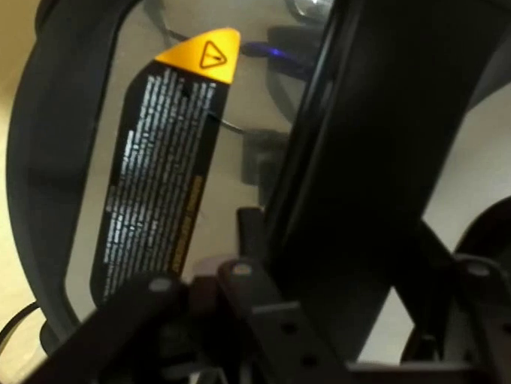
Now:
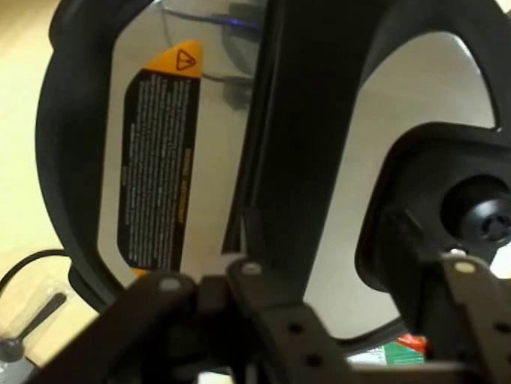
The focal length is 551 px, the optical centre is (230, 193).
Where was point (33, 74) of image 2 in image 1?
hidden
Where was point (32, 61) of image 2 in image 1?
hidden
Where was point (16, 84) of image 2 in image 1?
hidden
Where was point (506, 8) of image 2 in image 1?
out of view
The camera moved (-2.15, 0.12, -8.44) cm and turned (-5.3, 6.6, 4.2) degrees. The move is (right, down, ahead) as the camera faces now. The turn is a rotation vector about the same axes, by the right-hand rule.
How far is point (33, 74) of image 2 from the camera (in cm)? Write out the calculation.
In image 1: hidden, so can't triangulate
Depth by eye ~ 53.6 cm
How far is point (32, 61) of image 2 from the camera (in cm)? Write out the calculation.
In image 1: hidden, so can't triangulate
Depth by eye ~ 53.0 cm
